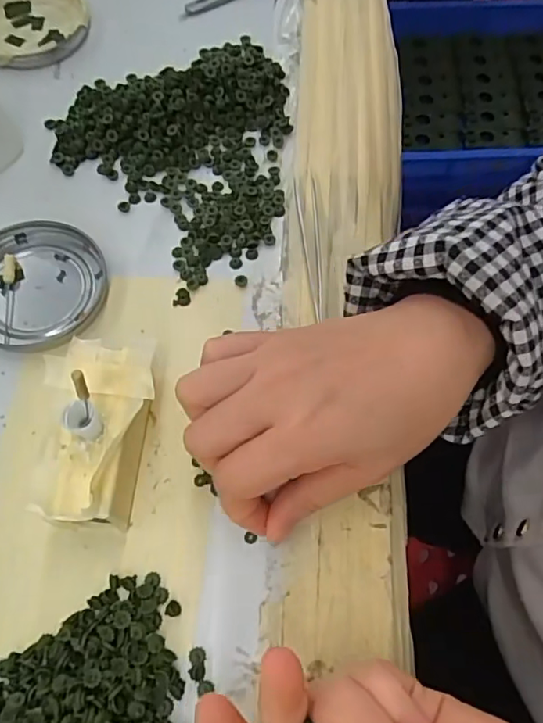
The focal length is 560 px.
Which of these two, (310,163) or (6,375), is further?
(310,163)

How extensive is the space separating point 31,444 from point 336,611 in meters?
0.169

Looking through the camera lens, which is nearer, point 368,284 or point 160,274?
point 368,284

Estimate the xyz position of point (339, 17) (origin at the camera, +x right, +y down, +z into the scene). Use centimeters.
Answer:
(4.8, -23.7, 39.8)

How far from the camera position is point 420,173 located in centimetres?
90.4

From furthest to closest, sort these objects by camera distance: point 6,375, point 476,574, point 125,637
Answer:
point 476,574, point 6,375, point 125,637

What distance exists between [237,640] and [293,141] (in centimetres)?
28.7

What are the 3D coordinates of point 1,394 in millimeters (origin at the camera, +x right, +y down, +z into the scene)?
(-139, 17, 291)

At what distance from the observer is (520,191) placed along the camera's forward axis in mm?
318

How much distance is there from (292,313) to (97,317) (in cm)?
10.6

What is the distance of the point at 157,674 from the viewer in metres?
0.226

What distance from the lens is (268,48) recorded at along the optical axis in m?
0.395

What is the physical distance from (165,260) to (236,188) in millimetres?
64

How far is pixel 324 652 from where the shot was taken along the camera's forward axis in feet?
0.770

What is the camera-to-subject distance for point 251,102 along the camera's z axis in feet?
1.193

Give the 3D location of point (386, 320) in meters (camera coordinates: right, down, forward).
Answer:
(0.052, -0.018, 0.249)

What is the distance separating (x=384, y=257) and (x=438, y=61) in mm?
982

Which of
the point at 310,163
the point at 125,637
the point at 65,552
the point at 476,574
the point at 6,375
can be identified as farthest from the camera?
the point at 476,574

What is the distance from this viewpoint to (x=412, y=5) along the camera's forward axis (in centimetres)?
102.6

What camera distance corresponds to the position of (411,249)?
23.8 cm

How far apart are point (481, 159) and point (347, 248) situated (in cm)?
68.8

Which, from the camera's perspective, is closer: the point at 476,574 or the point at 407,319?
the point at 407,319

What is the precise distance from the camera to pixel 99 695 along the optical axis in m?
0.217
